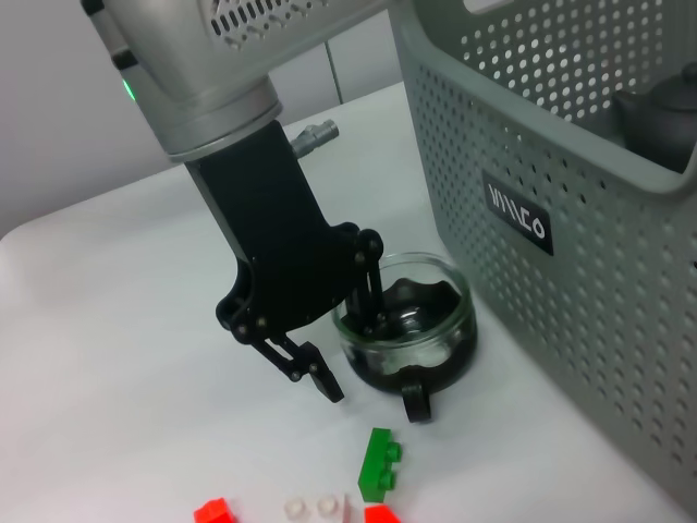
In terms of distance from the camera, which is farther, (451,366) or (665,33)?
(665,33)

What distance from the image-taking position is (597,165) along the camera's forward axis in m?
0.207

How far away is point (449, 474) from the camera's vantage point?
1.017ft

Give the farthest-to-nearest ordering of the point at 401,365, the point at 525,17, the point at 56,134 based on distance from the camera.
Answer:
the point at 56,134, the point at 525,17, the point at 401,365

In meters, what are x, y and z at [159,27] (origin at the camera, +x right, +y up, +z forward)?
(-0.065, 0.079, 0.222)

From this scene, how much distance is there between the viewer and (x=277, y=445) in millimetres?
350

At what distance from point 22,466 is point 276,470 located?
6.33 inches

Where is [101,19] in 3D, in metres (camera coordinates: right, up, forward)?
(-0.086, 0.083, 0.225)

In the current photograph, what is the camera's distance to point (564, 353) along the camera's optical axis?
0.300 meters

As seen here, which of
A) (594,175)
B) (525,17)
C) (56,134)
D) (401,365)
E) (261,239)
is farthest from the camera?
(56,134)

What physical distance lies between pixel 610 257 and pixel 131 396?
0.986 feet

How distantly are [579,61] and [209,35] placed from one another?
1.039ft

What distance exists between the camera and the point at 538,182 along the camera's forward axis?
0.256m

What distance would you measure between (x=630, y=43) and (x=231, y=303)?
0.346 metres

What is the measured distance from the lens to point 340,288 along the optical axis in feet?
0.992

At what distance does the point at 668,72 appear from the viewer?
0.486 metres

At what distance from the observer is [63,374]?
44.5 centimetres

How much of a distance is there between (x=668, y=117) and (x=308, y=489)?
32.4cm

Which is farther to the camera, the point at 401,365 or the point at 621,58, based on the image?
the point at 621,58

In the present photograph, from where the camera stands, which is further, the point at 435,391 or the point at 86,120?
the point at 86,120

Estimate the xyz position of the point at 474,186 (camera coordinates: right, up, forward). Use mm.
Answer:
(58, 39, 324)

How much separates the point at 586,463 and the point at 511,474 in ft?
0.109

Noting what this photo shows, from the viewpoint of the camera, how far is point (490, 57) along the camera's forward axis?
43.5 cm
